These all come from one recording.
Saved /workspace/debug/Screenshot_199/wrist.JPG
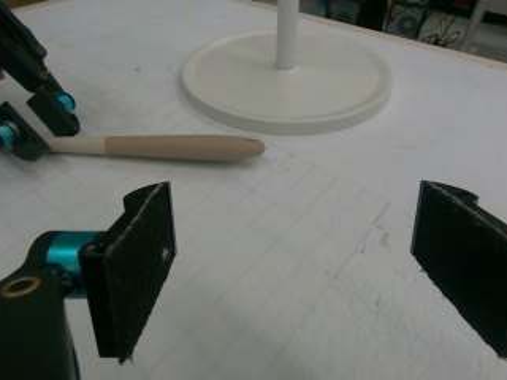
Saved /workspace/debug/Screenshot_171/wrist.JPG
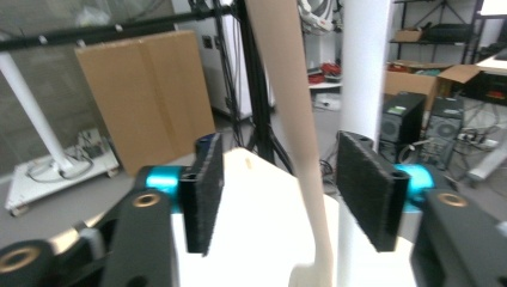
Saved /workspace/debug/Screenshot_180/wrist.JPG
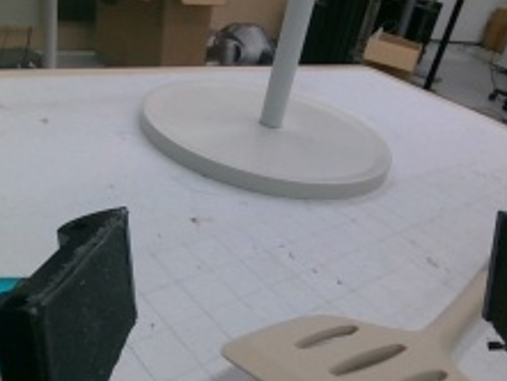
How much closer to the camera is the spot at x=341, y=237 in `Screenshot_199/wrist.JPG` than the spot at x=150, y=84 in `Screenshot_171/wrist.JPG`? 1499 mm
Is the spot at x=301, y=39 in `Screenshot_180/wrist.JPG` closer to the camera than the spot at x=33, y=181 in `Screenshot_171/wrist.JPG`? yes
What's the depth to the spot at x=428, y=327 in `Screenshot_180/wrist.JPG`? 239 mm
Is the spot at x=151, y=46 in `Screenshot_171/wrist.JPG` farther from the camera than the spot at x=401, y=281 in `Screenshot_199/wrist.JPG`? yes
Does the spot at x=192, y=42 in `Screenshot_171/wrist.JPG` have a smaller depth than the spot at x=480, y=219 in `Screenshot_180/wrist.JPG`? no
